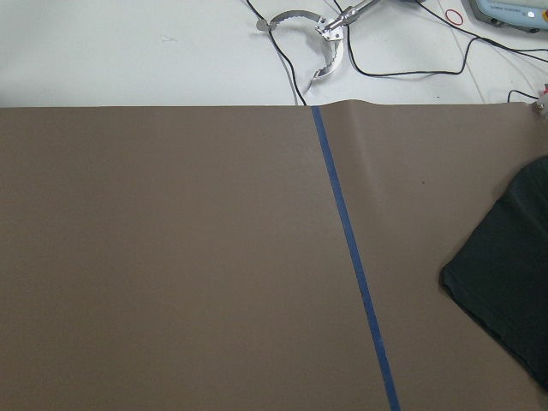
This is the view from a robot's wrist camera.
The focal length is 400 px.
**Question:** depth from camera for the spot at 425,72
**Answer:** 732 mm

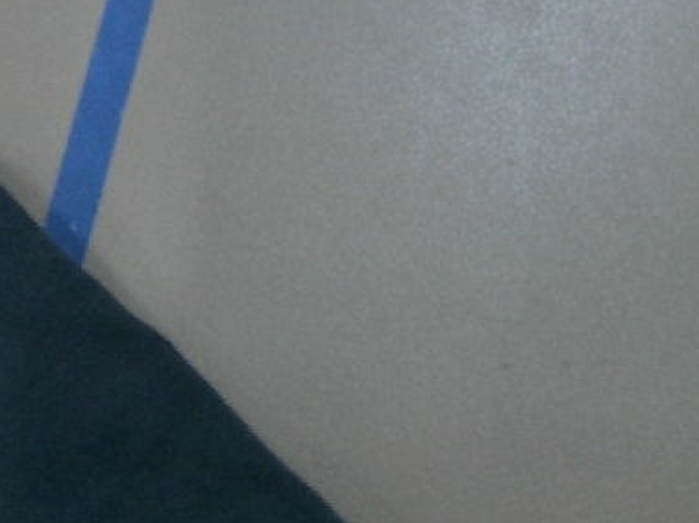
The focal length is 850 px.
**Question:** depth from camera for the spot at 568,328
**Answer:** 168 mm

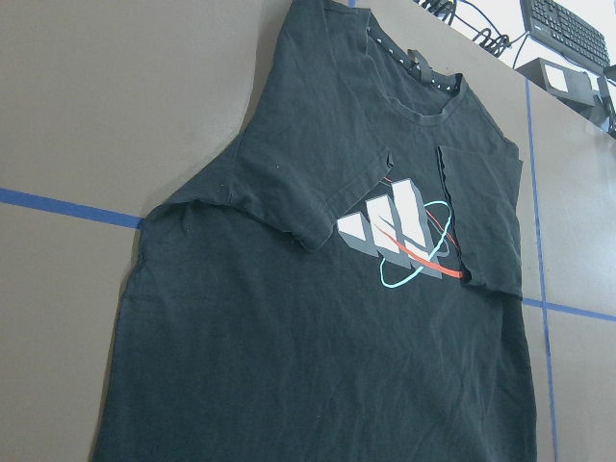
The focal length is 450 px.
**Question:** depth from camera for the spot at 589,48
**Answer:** 1196 mm

